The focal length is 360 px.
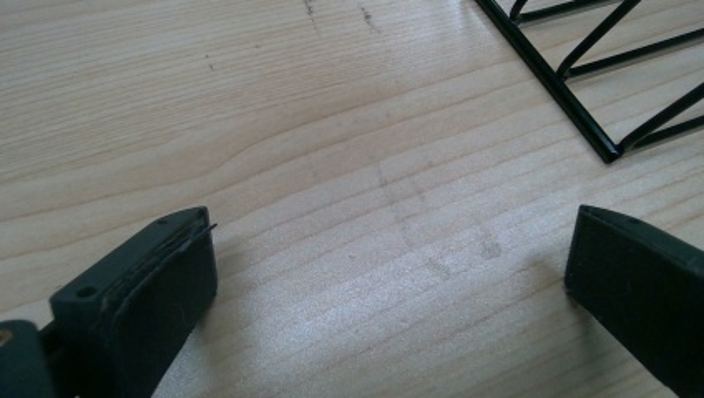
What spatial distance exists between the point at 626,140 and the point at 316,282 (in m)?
0.106

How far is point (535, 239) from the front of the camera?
105 mm

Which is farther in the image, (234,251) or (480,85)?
(480,85)

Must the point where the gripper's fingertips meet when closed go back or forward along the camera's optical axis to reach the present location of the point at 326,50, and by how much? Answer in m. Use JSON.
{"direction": "forward", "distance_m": 0.024}

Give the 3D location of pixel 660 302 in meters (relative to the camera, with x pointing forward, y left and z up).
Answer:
(0.063, -0.055, -0.018)

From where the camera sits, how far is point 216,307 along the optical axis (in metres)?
0.098

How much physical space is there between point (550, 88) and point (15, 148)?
0.185 meters

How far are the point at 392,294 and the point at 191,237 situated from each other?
0.054 meters

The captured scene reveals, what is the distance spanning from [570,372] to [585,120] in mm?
79

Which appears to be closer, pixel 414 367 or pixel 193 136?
pixel 414 367

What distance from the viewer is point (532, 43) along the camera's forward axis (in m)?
0.137

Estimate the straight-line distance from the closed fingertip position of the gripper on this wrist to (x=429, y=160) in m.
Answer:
0.025

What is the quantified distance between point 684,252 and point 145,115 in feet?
0.494

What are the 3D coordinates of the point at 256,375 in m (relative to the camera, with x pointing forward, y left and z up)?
(0.091, 0.024, -0.045)

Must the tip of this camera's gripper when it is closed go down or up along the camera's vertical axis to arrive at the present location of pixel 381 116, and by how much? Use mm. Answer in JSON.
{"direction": "up", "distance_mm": 36}

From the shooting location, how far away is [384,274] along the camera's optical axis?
0.333ft

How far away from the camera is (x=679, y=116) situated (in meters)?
0.121

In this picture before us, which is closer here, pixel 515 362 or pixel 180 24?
pixel 515 362

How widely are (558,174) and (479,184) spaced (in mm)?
26

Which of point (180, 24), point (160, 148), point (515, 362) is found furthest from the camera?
point (180, 24)

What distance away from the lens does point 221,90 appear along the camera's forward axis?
0.427 ft

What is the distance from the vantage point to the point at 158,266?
65 mm

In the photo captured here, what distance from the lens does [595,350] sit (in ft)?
0.302

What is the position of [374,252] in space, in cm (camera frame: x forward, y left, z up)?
(10.4, -0.6, -1.5)

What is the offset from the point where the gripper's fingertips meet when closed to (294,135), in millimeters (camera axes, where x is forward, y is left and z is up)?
(8, 29, 29)

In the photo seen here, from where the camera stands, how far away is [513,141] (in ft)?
0.390

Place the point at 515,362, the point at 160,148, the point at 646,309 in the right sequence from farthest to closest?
the point at 160,148 > the point at 515,362 > the point at 646,309
